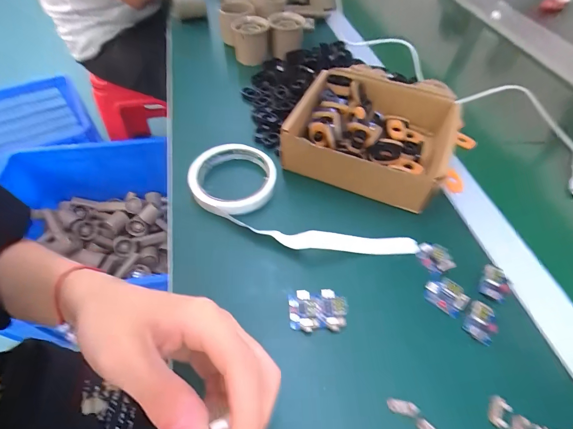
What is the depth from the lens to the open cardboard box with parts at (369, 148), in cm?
36.7
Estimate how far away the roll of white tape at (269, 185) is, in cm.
32.3
